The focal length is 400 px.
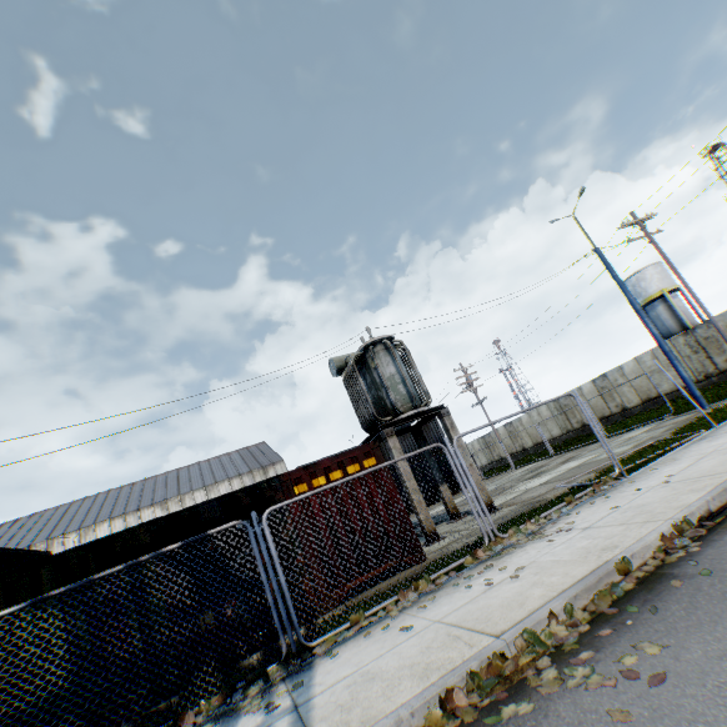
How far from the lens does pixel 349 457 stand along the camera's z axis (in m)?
9.64

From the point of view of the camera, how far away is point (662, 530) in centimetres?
475

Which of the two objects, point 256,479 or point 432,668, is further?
point 256,479

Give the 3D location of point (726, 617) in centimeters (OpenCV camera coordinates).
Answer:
(280, 198, 298)

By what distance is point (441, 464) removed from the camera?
28703mm

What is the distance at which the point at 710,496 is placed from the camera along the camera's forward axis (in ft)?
17.1

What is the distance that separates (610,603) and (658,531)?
4.61 ft

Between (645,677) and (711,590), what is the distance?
4.34 feet

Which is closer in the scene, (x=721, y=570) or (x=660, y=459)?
(x=721, y=570)

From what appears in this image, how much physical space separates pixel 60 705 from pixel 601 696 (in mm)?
8260

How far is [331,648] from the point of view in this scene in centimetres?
561

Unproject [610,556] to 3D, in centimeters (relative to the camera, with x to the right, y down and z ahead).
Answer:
(292, 230, 460)

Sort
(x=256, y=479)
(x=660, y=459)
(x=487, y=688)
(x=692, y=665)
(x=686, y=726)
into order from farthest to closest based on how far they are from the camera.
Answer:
(x=256, y=479) → (x=660, y=459) → (x=487, y=688) → (x=692, y=665) → (x=686, y=726)

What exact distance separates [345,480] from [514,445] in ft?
115

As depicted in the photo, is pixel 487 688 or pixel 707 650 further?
pixel 487 688

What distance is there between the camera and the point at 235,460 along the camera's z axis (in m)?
57.2

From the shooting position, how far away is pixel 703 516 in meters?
5.03

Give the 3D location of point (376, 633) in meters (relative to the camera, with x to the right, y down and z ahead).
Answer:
(0.19, 3.79, 5.42)

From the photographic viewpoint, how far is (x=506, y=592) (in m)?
4.87

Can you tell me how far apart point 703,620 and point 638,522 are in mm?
2538

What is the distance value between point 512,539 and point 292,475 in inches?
189

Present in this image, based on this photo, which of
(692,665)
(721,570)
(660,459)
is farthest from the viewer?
(660,459)

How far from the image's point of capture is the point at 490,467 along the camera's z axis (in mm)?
41851
